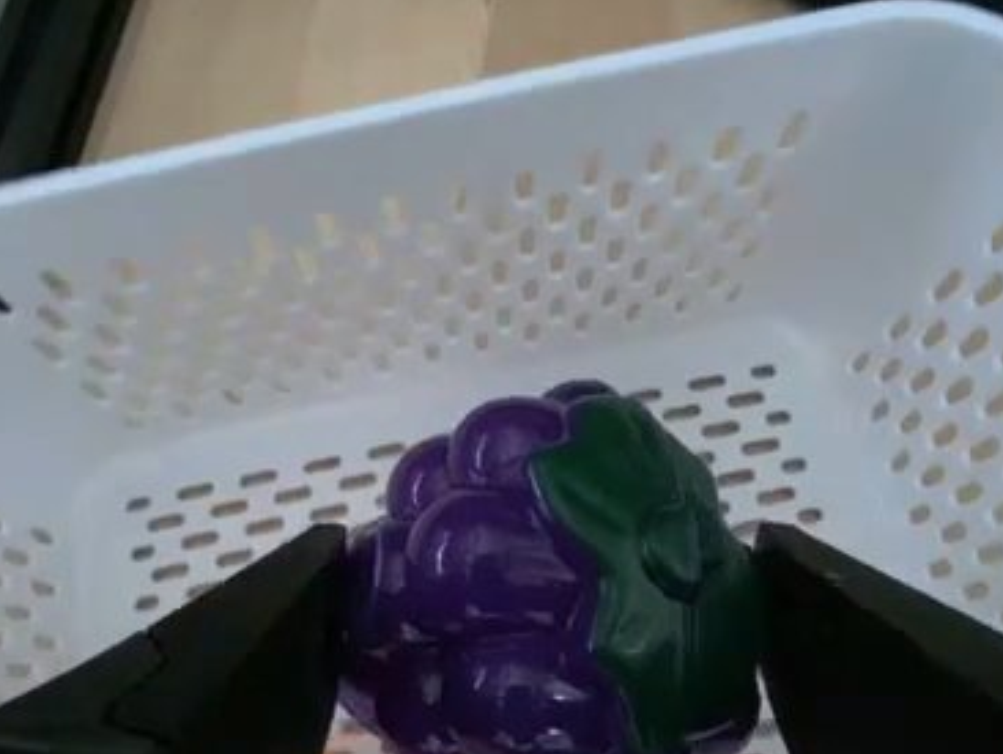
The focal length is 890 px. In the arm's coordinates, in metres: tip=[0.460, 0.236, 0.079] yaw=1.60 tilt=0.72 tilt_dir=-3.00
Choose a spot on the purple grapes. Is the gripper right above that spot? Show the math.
Purple grapes: pixel (533, 604)
Going straight down, the gripper lands at: (556, 564)
Offset right in the image ≈ -0.001 m
Offset up in the image ≈ -0.009 m
Image right, in the arm's axes = (cos(yaw), sin(yaw)) = (cos(1.60), sin(1.60)) = (-0.029, 1.000)
Image up, in the arm's axes = (-sin(yaw), cos(yaw)) = (-1.000, -0.029)
Move = offset right × image right + offset up × image up = -0.001 × (-0.029, 1.000) + (-0.009) × (-1.000, -0.029) = (0.009, -0.001) m
Target = tip + move = (0.460, 0.236) + (0.009, -0.001) = (0.469, 0.235) m
Length of the move = √(0.009² + (-0.001)²) = 0.009 m
Lined up (within 0.02 m)? 0.009 < 0.02, so yes
